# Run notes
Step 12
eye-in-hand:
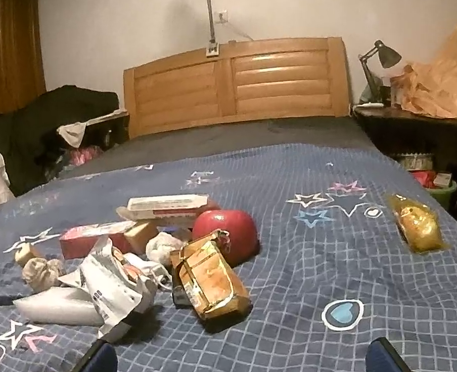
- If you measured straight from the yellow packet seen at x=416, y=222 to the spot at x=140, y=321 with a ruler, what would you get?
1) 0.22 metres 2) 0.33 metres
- 2
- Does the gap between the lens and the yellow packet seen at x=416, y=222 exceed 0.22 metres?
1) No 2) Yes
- 2
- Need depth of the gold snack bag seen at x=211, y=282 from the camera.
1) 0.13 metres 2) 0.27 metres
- 2
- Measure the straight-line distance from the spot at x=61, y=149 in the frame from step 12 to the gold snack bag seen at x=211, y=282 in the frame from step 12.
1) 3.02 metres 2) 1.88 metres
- 2
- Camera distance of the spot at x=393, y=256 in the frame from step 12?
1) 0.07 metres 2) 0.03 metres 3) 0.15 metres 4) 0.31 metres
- 4
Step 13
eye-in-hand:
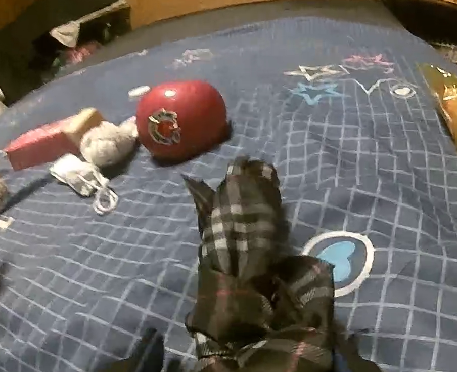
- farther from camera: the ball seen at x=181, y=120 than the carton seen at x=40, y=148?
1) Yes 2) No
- 2
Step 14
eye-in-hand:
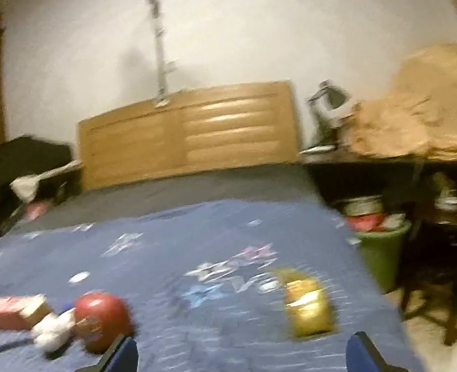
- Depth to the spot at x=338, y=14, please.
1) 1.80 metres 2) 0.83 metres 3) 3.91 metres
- 1
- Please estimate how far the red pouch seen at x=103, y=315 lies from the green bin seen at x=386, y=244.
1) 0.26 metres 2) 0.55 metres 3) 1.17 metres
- 3
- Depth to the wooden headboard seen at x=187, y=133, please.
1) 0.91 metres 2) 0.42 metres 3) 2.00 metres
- 3
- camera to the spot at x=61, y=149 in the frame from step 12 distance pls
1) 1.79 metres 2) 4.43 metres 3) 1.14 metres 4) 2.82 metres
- 1
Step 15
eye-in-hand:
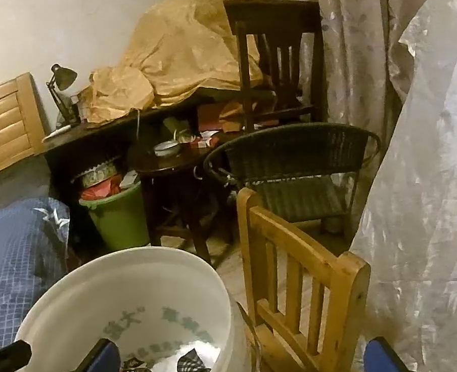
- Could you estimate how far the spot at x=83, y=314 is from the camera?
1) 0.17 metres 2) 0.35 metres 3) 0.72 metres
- 2
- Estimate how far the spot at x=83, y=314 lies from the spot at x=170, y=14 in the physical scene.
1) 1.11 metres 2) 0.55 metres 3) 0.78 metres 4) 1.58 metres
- 4
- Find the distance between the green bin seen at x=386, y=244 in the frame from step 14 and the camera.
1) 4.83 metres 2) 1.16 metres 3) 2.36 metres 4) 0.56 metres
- 2
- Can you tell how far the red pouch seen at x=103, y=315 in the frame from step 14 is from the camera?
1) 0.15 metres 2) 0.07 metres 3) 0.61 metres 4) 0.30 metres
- 4
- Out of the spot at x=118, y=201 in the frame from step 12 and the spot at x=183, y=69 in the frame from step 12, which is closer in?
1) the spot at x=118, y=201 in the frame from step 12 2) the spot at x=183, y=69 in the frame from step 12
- 1
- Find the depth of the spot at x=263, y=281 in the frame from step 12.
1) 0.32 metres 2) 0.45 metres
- 1
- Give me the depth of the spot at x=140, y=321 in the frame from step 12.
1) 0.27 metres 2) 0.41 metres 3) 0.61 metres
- 1
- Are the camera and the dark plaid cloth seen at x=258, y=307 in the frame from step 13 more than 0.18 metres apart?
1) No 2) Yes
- 1
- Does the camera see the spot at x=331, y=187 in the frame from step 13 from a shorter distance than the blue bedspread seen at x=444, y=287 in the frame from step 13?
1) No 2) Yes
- 1
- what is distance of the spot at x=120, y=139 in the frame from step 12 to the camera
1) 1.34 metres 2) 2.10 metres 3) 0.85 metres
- 2
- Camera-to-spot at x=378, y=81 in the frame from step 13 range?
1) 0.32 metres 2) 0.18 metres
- 1
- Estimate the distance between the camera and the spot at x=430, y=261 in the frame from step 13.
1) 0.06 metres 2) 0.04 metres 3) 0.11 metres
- 3
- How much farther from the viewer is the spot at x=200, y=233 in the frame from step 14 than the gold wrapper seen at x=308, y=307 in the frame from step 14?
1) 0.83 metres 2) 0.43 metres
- 2
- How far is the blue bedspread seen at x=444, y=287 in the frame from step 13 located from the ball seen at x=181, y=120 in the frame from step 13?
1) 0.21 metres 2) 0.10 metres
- 1
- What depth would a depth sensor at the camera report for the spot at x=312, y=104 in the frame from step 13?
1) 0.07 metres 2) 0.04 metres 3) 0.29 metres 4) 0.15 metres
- 3
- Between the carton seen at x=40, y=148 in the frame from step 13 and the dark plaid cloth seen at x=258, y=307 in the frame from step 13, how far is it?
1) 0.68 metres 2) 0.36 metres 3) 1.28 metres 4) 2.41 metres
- 2
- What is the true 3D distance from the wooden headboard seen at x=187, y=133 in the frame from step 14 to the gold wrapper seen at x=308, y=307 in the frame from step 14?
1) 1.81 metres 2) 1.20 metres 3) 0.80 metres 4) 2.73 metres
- 1
